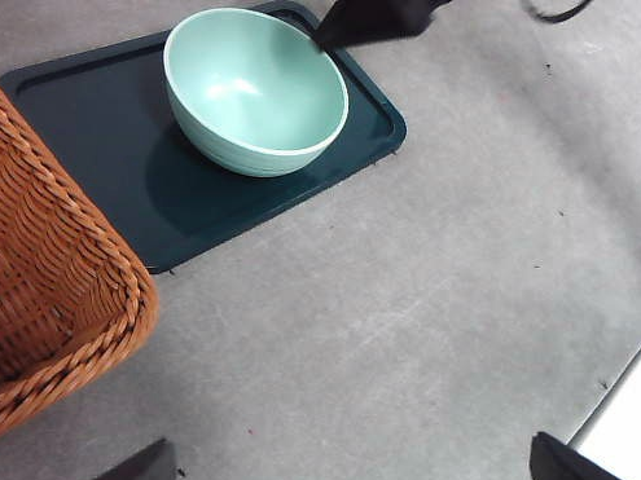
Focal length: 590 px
Input: Is the green bowl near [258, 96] within a radius of 30cm around the gripper fingertips? Yes or no?
Output: no
Input: How much should the end effector move right or left, up or down, and forward or back to get to the dark tray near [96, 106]?
Output: To touch the dark tray, the robot must shift its gripper 17.4cm to the left, 6.1cm up and 31.2cm forward.
